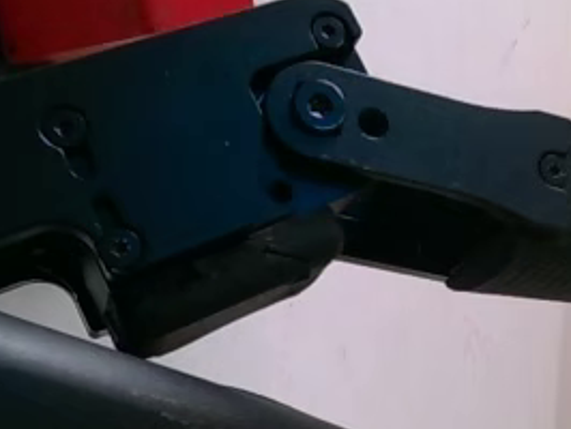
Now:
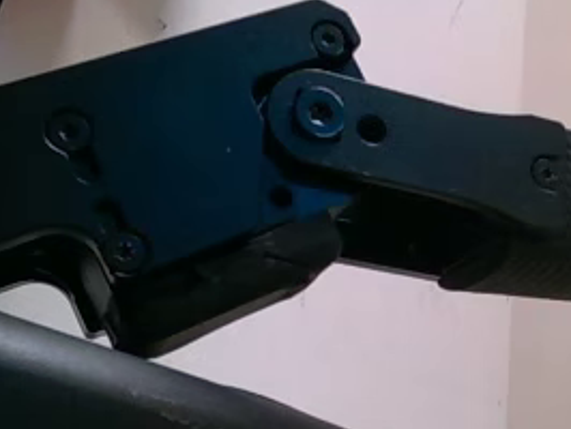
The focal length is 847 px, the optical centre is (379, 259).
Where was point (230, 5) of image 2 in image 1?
hidden
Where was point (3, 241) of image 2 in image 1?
on the gripper
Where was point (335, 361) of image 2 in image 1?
[377, 417]
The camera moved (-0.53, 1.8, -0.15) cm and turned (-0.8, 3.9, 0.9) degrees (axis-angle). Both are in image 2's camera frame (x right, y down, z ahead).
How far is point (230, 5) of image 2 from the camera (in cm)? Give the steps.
Same point in image 1: hidden, so can't triangulate
Depth ≈ 29.7 cm
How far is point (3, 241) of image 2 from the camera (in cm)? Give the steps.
Same point in image 1: it moves with the camera, so can't triangulate
Depth ≈ 7.8 cm
